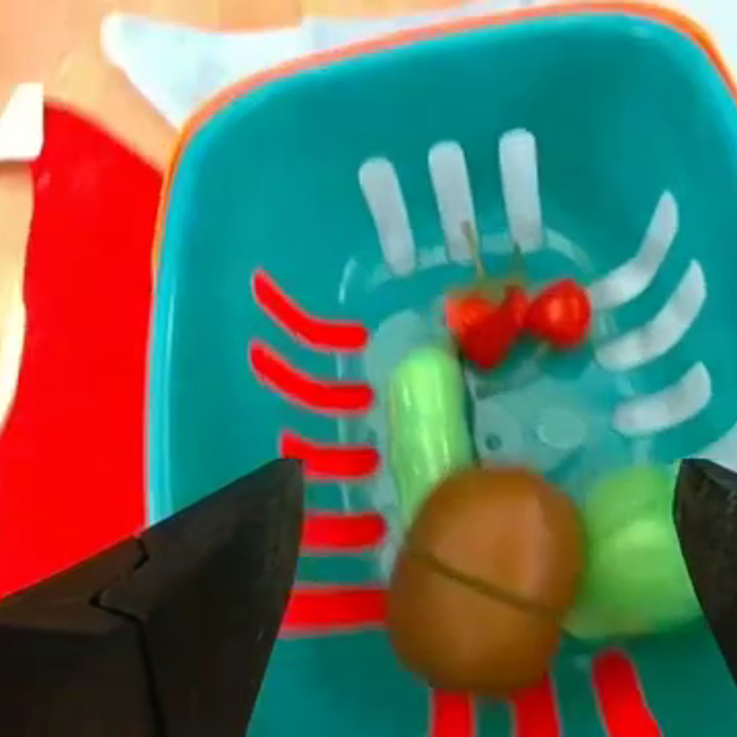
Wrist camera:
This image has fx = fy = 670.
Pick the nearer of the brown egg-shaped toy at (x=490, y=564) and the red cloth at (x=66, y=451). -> The brown egg-shaped toy.
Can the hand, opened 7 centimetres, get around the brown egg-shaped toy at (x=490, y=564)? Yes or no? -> Yes.
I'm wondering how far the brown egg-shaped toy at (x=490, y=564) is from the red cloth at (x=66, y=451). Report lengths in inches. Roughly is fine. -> Roughly 8 inches.
